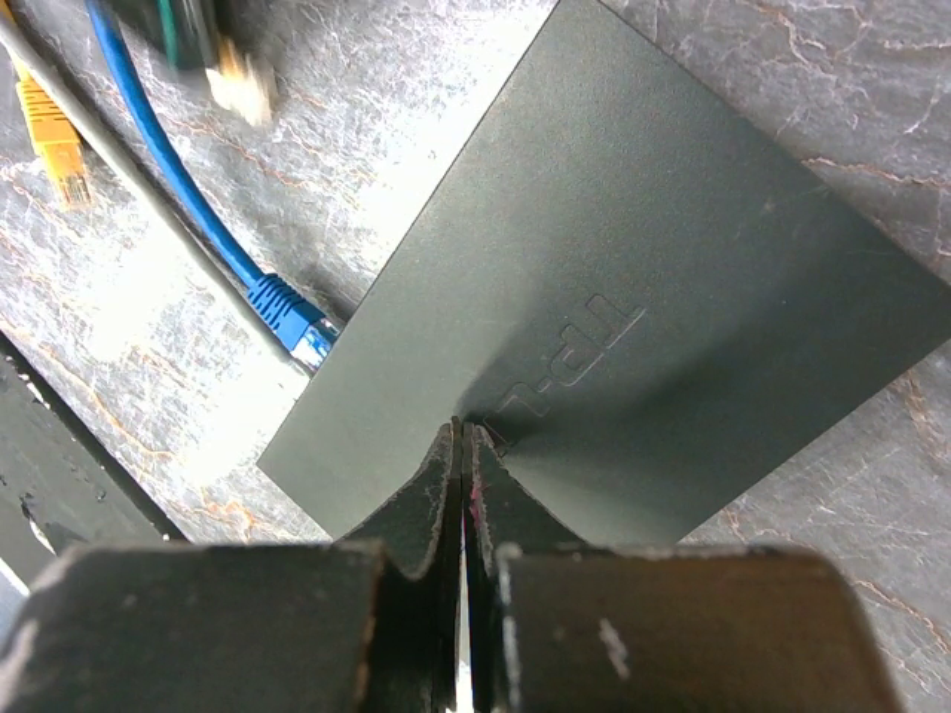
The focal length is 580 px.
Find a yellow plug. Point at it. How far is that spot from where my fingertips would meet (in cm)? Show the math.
Where the fingertips would meet: pixel (465, 439), depth ≈ 14.9 cm
Yellow plug: pixel (54, 137), depth ≈ 19.6 cm
Ahead = object depth - fingertip depth = 19.6 - 14.9 = 4.7 cm
Right of the fingertips ≈ -14.1 cm
Down from the fingertips ≈ -9.6 cm
Total distance = √(ahead² + right² + down²) = √(4.7² + (-14.1)² + (-9.6)²) = 17.7 cm
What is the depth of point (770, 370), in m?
0.120
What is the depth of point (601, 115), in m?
0.117
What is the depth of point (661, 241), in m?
0.120
